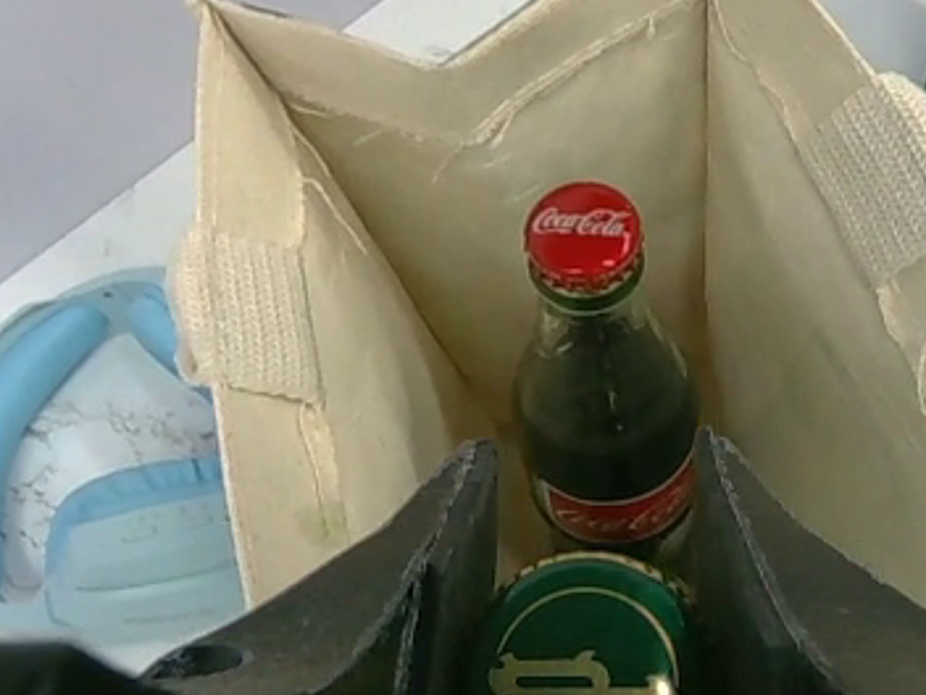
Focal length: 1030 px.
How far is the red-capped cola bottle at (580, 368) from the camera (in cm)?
31.3
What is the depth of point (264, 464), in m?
0.214
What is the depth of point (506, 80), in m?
0.258
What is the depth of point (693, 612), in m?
0.107
